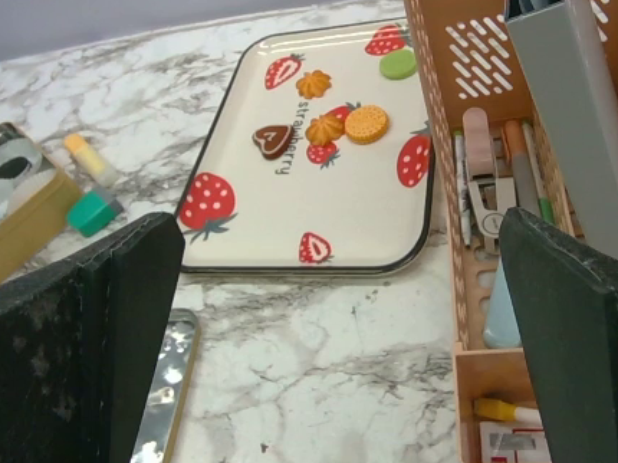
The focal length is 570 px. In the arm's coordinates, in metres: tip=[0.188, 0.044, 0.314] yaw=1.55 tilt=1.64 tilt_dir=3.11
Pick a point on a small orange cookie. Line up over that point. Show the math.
Small orange cookie: pixel (370, 122)
Spot straight below the gripper: (455, 458)
Offset right in the picture ≈ -0.059 m
Offset up in the picture ≈ 0.346 m
Picture right, in the arm's axes = (cos(yaw), sin(yaw)) = (cos(1.55), sin(1.55)) = (0.021, 1.000)
Picture up, in the arm's axes = (-sin(yaw), cos(yaw)) = (-1.000, 0.021)
Move = offset right · picture right + offset up · picture up = -0.059 · (0.021, 1.000) + 0.346 · (-1.000, 0.021) = (-0.347, -0.052) m
New position = tip + move = (0.188, 0.044) + (-0.347, -0.052) = (-0.159, -0.008) m
Distance to move = √((-0.347)² + (-0.052)²) = 0.351 m
Lined up before moving (within 0.02 m)? 0.351 ≥ 0.02, so no
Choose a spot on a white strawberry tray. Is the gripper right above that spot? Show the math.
White strawberry tray: pixel (341, 209)
Spot straight below the gripper: (455, 458)
Offset right in the picture ≈ -0.092 m
Offset up in the picture ≈ 0.247 m
Picture right, in the arm's axes = (cos(yaw), sin(yaw)) = (cos(1.55), sin(1.55)) = (0.021, 1.000)
Picture up, in the arm's axes = (-sin(yaw), cos(yaw)) = (-1.000, 0.021)
Move = offset right · picture right + offset up · picture up = -0.092 · (0.021, 1.000) + 0.247 · (-1.000, 0.021) = (-0.249, -0.087) m
New position = tip + move = (0.188, 0.044) + (-0.249, -0.087) = (-0.061, -0.043) m
Distance to move = √((-0.249)² + (-0.087)²) = 0.264 m
Lined up (within 0.02 m)? 0.264 ≥ 0.02, so no
